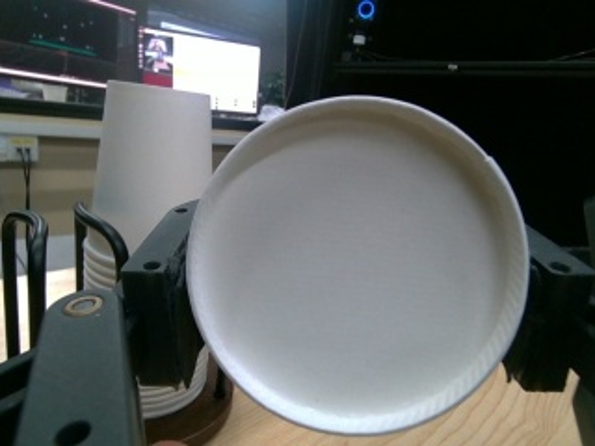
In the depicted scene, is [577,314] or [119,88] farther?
[119,88]

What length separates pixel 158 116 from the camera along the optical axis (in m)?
0.198

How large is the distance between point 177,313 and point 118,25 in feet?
6.326

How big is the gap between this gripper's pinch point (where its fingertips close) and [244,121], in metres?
1.769

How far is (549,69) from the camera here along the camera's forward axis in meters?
0.993

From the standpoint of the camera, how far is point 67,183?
1383 mm

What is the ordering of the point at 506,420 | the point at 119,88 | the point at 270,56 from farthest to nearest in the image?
the point at 270,56
the point at 506,420
the point at 119,88

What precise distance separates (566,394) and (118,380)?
383 millimetres

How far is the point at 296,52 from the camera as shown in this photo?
1.485m

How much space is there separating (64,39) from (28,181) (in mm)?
626

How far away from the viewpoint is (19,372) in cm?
6.6

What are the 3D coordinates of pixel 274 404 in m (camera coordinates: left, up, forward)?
(0.004, -0.034, 0.076)

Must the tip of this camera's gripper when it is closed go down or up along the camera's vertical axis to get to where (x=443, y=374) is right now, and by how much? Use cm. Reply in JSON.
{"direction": "down", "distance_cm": 2.2}

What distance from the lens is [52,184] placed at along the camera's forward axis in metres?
1.351

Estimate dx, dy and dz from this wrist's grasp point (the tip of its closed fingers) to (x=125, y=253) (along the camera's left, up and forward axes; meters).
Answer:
(0.090, -0.007, 0.076)

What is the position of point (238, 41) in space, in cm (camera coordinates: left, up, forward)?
(29.9, 92.5, 205.3)

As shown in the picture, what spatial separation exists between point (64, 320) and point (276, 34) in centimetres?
236.9

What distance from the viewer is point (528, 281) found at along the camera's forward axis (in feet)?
0.260

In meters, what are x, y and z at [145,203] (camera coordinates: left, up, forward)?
(0.077, 0.010, 0.204)

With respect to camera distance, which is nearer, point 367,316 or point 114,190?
point 367,316

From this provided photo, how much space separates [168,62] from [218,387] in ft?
6.137

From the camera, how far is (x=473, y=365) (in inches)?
3.05

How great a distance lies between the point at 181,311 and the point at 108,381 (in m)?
0.026

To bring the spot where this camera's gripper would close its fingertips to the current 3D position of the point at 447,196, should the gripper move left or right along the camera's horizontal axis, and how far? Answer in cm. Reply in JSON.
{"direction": "right", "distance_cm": 2.2}

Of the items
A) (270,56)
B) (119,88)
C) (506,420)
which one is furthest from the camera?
(270,56)

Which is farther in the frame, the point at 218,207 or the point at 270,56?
the point at 270,56

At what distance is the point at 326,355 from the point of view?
0.081 metres
